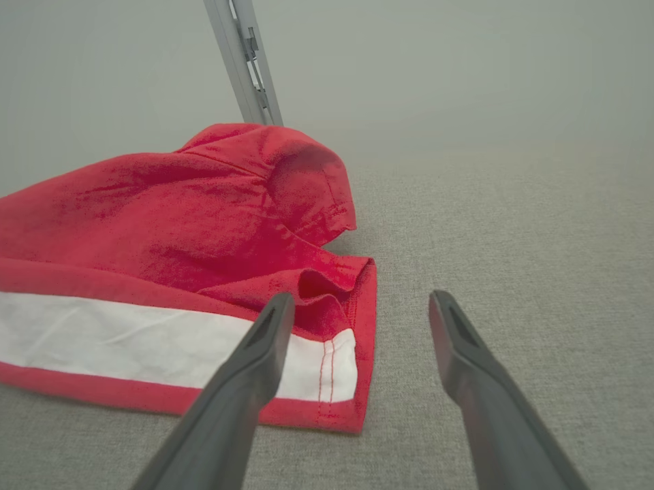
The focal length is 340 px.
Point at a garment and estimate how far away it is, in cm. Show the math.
Position in the image: (100, 280)
Opposite edges: (136, 408), (161, 153)
Span in pixels = √((161 - 136)² + (408 - 153)²) = 256 px
Physical span ≈ 13.2 cm
Distance = focal length × physical span / span in pixels = 340 × 13.2 / 256 = 17.5 cm
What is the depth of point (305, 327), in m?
0.17
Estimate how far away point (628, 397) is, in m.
0.14
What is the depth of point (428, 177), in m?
0.33
